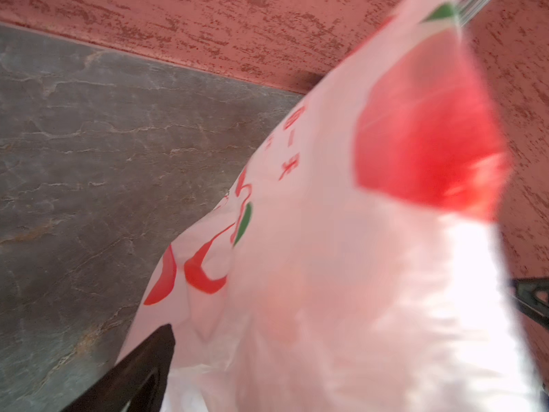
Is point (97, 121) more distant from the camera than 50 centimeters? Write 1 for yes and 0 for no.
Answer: 0
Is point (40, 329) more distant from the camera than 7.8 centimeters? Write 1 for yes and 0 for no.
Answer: 1
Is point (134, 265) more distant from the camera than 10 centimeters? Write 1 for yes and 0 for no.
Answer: 1
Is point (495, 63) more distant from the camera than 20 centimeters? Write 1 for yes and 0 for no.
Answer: 1
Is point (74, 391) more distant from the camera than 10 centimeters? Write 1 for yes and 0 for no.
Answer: 1
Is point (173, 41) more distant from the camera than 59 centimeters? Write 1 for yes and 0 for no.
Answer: 0
